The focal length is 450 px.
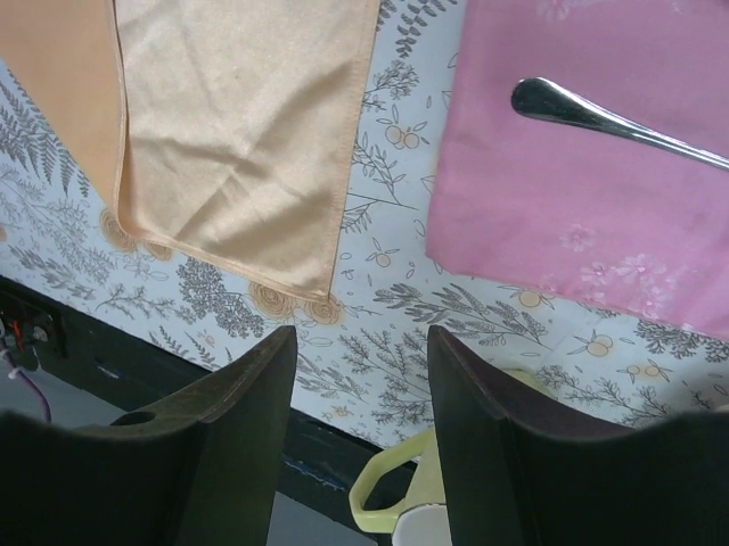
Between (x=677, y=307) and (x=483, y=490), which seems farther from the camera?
(x=677, y=307)

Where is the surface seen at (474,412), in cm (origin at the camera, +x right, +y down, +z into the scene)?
(2.1, 2.6, 8.5)

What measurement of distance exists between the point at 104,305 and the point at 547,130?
0.408 meters

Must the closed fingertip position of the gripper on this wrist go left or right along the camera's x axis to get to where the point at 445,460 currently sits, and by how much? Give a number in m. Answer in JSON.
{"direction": "right", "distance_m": 0.022}

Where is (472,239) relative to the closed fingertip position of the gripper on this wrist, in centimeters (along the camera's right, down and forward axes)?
(5.8, -4.0, 8.7)

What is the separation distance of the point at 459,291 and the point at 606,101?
4.90 inches

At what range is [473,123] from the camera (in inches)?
8.50

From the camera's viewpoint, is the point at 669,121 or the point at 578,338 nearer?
the point at 669,121

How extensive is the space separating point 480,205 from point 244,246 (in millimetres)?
171

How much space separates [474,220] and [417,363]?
11.8 centimetres

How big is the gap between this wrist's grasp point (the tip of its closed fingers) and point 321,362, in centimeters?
20.2

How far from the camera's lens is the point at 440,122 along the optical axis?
0.752ft

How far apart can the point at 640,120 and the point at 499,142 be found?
0.196 feet

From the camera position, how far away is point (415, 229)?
26.2cm

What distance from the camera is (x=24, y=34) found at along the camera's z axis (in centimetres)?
30.8

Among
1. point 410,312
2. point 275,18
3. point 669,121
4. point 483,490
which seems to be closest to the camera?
point 483,490

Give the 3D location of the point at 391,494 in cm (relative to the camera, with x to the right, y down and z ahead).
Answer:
(2.3, 18.8, 38.7)

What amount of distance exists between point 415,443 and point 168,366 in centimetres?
26.9

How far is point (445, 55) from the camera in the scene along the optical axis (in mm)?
214

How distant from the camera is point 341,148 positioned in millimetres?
255

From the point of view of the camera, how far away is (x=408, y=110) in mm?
232

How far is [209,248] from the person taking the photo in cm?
33.4

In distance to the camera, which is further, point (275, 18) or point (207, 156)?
point (207, 156)

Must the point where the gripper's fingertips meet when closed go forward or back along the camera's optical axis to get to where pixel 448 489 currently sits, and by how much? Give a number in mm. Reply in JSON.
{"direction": "back", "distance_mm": 38}

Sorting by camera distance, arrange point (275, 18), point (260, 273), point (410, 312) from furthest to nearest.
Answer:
point (260, 273)
point (410, 312)
point (275, 18)

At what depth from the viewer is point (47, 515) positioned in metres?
0.039

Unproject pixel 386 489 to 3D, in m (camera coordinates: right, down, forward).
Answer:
(0.019, 0.184, 0.387)
